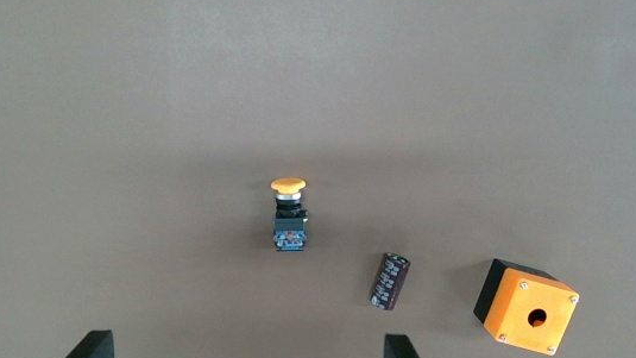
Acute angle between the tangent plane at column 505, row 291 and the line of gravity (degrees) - 1°
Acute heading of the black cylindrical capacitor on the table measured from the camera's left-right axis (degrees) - 70°
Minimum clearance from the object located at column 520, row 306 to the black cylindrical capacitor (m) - 0.10 metres
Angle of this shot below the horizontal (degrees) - 78°
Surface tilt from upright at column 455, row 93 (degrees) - 90°
